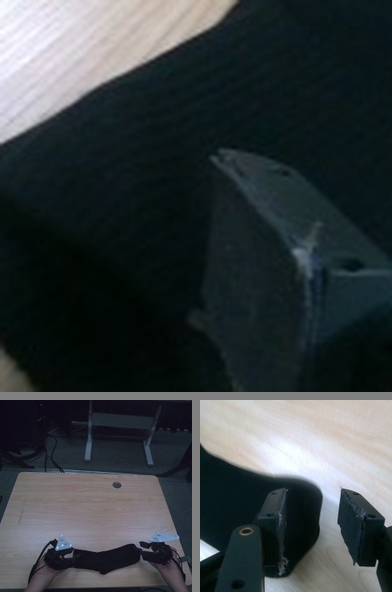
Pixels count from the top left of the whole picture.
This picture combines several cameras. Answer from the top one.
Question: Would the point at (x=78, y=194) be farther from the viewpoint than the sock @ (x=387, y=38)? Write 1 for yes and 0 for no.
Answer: 0

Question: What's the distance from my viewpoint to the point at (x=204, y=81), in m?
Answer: I'd estimate 0.175 meters.

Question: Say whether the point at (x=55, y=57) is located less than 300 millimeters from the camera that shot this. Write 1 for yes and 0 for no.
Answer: 1

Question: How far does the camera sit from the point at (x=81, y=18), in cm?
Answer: It's roughly 17.7 centimeters from the lens.

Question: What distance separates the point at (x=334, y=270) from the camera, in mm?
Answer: 80 millimeters.

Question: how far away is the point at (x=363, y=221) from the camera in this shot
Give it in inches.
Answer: Its depth is about 6.4 inches.

